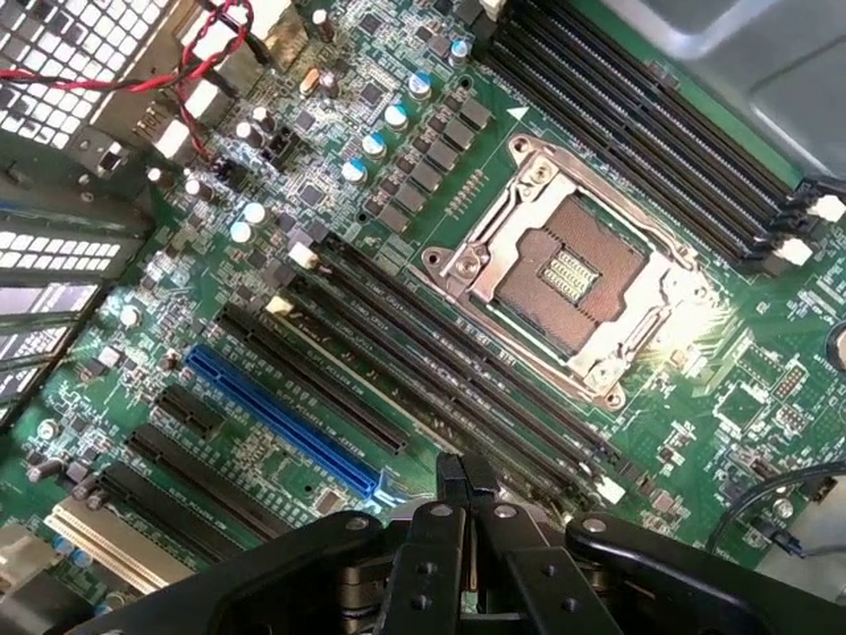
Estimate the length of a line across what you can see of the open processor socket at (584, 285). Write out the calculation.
Real size ≈ 8.4 cm
Opposite edges: (488, 210), (652, 339)
Size in the image = √((652 - 488)² + (339 - 210)²) = 209 px
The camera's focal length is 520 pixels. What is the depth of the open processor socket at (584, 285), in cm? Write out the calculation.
Depth = focal length · real size / size in the image = 520 · 8.4 / 209 = 20.9 cm
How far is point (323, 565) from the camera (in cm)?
9.3
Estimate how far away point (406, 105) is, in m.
0.204
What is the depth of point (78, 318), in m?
0.204
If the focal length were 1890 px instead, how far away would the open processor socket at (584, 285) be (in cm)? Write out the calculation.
Depth = focal length · real size / size in the image = 1890 · 8.4 / 209 = 76.0 cm
